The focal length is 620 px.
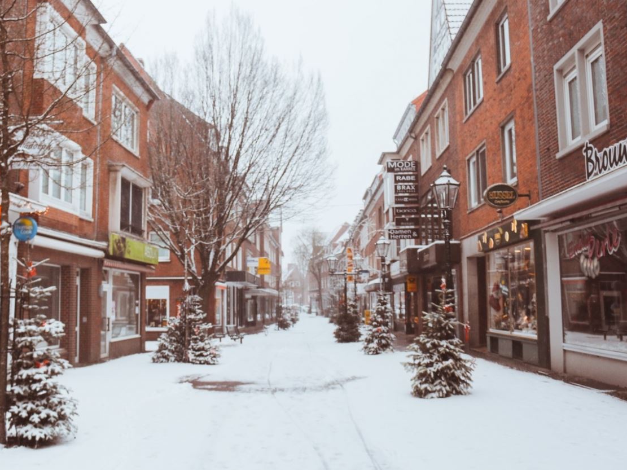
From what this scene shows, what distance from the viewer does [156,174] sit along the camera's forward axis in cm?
2028

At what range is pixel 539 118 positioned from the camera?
1294 cm

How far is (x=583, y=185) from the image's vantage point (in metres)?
9.52

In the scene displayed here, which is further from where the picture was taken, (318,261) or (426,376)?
(318,261)

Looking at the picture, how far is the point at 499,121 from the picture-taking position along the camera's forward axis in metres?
15.6

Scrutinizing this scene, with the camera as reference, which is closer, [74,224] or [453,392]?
[453,392]

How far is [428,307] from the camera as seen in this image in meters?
27.2

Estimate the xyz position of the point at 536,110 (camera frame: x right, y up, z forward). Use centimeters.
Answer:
(469, 263, 1310)

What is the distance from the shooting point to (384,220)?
4196cm

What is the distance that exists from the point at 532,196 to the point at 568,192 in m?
3.30

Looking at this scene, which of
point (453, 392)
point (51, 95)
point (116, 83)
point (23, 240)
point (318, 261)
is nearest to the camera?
point (23, 240)

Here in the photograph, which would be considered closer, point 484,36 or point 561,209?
point 561,209

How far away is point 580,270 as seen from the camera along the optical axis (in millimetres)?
11385

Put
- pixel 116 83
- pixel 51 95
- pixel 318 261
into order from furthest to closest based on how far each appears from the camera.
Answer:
pixel 318 261 > pixel 116 83 > pixel 51 95

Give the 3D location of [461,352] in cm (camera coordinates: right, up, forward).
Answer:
(236, -187, 989)

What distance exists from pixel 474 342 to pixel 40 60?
14.5 metres

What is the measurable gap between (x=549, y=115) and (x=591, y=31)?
88.8 inches

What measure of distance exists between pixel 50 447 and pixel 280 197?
15.1 m

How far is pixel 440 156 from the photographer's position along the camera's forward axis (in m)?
23.0

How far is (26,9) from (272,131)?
12.6 metres

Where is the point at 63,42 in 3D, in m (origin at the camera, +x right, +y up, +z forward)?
(-5.90, 4.54, 14.50)

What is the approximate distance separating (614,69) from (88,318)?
13666mm

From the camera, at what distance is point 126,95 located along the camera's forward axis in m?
19.3
